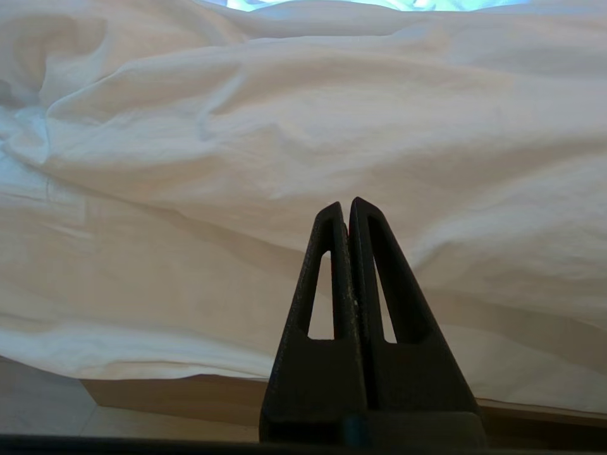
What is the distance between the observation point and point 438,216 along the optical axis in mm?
302

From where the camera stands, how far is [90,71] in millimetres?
367

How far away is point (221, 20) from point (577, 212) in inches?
14.74

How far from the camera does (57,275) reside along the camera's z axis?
1.621 feet

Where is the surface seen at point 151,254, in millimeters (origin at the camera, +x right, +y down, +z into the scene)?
(-161, 28, 441)

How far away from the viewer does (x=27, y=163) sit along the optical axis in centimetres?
39.5

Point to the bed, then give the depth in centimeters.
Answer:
(176, 395), 68.4 centimeters

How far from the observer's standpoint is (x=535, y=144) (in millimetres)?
286

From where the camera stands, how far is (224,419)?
28.19 inches

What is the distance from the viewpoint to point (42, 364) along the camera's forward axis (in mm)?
533

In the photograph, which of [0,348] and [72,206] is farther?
[0,348]

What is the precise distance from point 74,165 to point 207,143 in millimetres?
136

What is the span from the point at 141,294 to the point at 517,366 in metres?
0.415

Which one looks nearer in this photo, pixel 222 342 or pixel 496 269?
pixel 496 269

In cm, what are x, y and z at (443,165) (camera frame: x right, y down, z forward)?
(10.1, -4.5, 29.6)

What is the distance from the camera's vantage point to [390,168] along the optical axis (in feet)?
0.983

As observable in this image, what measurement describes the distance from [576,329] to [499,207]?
18.2 cm

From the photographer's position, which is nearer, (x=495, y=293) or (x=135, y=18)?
(x=495, y=293)
